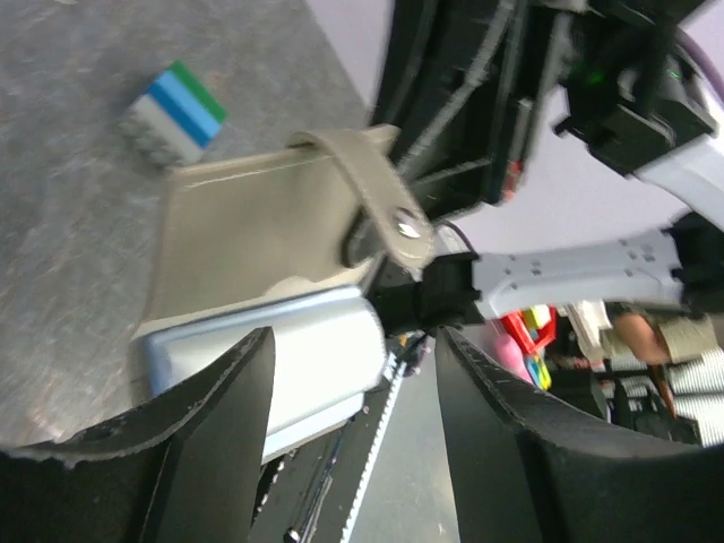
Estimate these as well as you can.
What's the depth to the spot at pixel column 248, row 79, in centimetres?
About 54 cm.
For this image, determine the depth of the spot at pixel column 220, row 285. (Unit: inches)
Close to 7 in.
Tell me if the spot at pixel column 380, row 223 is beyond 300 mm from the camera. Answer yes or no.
No.
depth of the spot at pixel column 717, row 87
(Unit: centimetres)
32 cm, roughly.
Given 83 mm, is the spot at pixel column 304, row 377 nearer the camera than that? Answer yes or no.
No.
